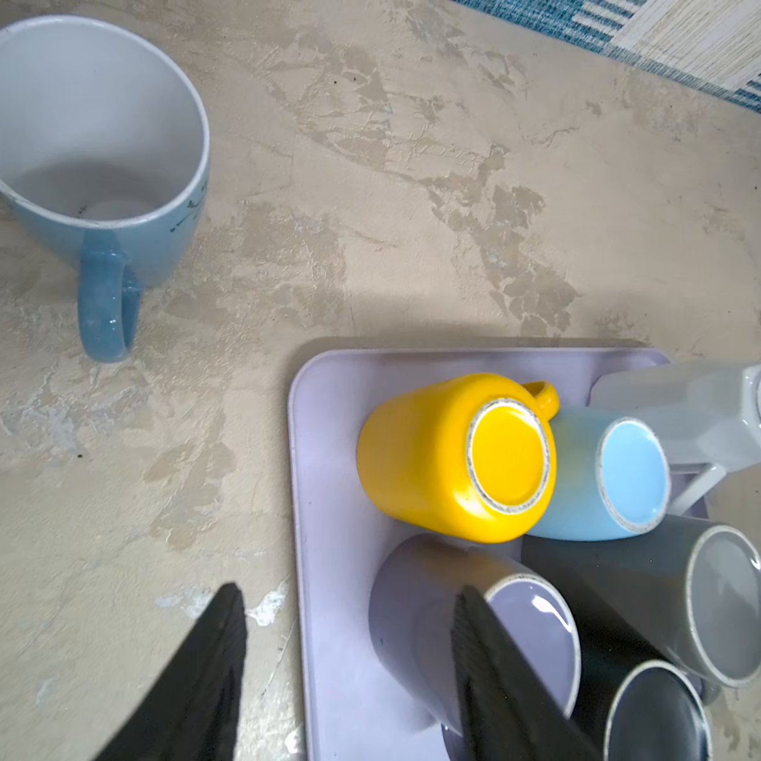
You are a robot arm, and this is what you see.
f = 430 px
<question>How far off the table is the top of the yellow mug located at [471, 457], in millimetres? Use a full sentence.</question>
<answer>The top of the yellow mug located at [471, 457] is 103 mm above the table.</answer>
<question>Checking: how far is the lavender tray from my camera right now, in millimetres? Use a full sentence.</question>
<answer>The distance between the lens and the lavender tray is 252 mm.</answer>
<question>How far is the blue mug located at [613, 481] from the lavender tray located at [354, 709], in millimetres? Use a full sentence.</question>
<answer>The straight-line distance between the blue mug located at [613, 481] and the lavender tray located at [354, 709] is 193 mm.</answer>
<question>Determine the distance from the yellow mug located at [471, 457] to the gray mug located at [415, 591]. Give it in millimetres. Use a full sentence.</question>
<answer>Going straight from the yellow mug located at [471, 457] to the gray mug located at [415, 591] covers 90 mm.</answer>
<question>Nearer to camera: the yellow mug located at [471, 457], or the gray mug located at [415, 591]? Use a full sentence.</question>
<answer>The yellow mug located at [471, 457] and the gray mug located at [415, 591] differ in depth, and the closer of them is the yellow mug.</answer>
